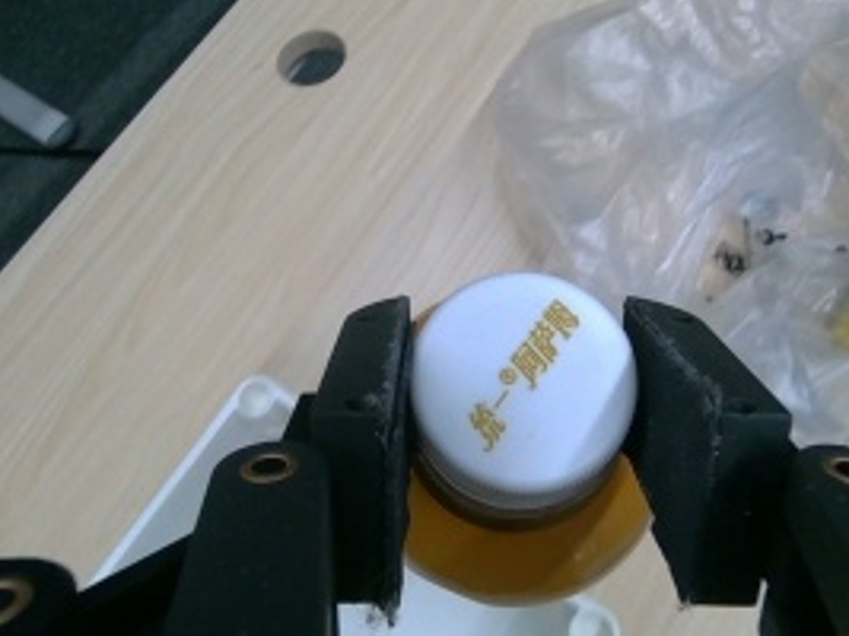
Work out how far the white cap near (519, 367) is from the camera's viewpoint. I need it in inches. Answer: 4 inches.
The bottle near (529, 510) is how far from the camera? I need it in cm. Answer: 9 centimeters.
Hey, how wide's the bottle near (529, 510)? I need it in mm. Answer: 25 millimeters.
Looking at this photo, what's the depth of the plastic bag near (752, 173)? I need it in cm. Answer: 36 centimeters.
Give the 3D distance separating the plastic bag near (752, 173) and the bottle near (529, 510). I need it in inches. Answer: 12 inches.
